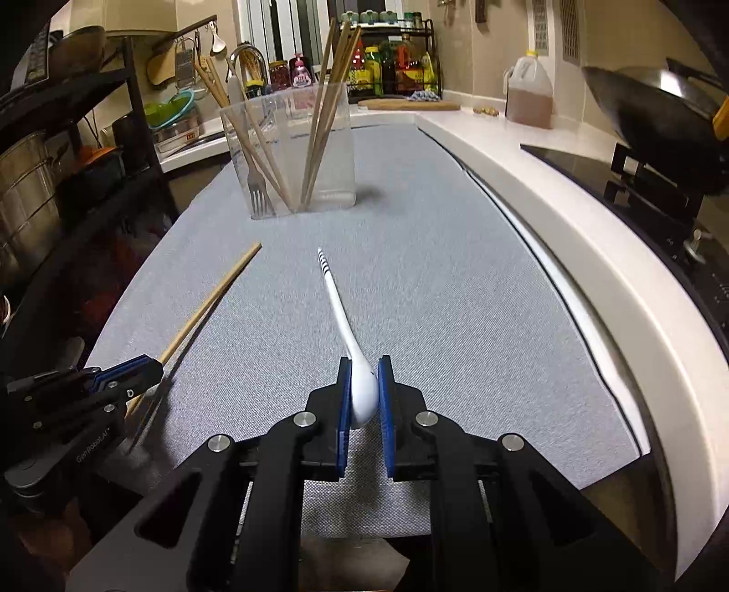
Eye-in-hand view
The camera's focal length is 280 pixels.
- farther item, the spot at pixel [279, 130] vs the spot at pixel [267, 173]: the spot at pixel [267, 173]
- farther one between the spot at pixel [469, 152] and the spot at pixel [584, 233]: the spot at pixel [469, 152]
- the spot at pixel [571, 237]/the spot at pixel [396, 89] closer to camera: the spot at pixel [571, 237]
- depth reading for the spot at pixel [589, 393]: 13 centimeters
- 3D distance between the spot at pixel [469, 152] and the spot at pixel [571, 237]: 24 centimeters
